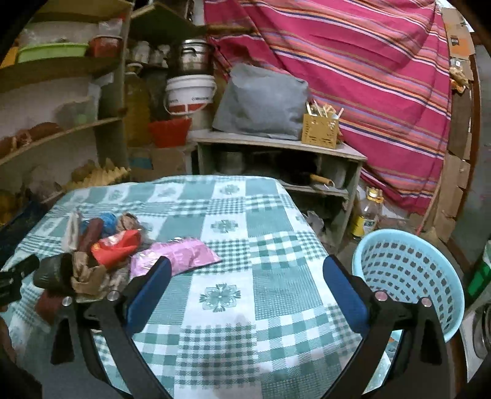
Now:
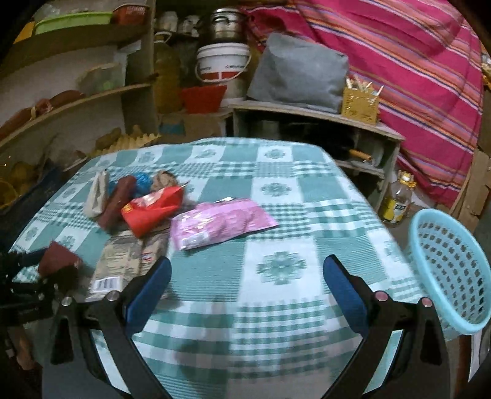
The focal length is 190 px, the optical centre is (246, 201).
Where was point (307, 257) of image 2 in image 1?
[244, 288]
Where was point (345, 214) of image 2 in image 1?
[287, 246]
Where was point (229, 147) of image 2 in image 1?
[188, 185]
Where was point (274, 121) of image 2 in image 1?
[237, 151]
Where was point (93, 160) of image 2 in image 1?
[68, 194]
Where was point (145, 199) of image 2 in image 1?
[110, 239]
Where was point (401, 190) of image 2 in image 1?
[369, 206]
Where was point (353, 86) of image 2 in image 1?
[314, 112]
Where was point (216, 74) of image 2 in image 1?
[183, 106]
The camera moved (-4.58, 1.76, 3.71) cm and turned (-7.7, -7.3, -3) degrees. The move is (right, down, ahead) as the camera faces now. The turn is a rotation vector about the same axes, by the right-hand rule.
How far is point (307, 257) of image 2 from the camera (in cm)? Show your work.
Same point in image 1: (244, 288)
Lens distortion: too large to triangulate
Depth by eye ~ 19.2 cm
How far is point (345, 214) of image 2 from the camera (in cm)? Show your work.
Same point in image 1: (287, 246)
Lens distortion: too large to triangulate
Depth by eye ~ 25.0 cm
